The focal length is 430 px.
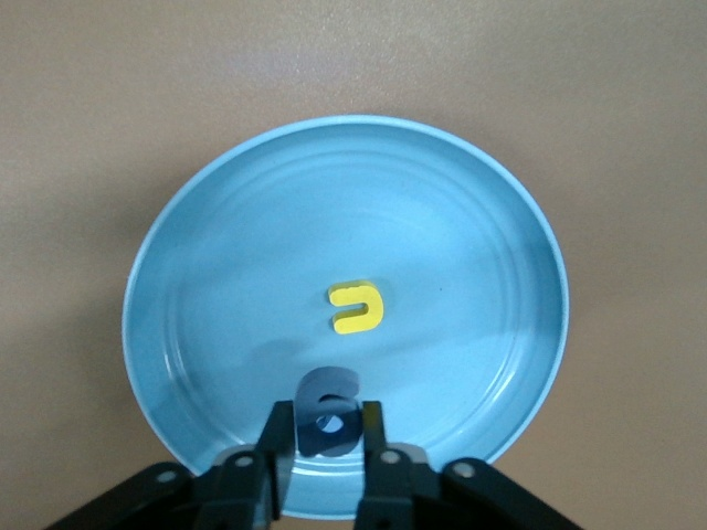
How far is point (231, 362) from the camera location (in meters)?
0.206

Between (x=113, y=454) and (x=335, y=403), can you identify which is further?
(x=113, y=454)

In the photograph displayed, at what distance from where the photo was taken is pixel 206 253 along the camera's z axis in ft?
0.611

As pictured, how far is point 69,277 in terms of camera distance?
19.0 centimetres

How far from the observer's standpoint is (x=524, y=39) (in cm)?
18.0

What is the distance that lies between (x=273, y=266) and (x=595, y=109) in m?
0.163

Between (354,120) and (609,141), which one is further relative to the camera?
(609,141)

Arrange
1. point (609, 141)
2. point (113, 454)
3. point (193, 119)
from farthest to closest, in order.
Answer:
point (113, 454) > point (609, 141) > point (193, 119)

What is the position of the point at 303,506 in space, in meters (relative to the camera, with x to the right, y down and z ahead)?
(-0.027, 0.123, 0.218)

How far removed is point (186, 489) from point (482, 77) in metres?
0.185

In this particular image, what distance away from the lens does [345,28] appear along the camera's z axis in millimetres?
171

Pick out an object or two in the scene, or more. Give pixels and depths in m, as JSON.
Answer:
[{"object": "sky-blue plate", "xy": [442, 254], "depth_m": 0.202}, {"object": "dark blue letter", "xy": [328, 414], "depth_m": 0.146}, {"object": "yellow letter", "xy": [356, 308], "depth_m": 0.205}]

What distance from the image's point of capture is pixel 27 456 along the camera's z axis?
0.707 ft

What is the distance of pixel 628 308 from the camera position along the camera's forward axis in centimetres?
22.8

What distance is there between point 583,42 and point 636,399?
19.9 centimetres

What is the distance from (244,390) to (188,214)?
93mm

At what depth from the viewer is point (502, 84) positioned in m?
0.184

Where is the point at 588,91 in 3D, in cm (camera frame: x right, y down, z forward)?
(10.4, -7.9, 18.9)
